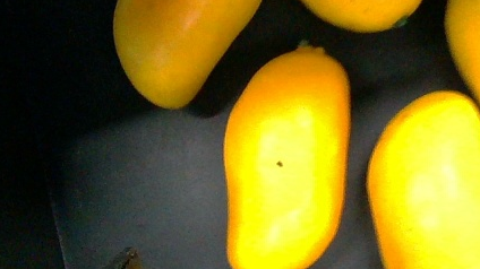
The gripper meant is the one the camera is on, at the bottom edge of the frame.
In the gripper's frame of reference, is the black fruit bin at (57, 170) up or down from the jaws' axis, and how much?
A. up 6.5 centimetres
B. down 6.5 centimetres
B
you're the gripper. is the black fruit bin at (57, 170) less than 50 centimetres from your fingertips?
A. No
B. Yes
B
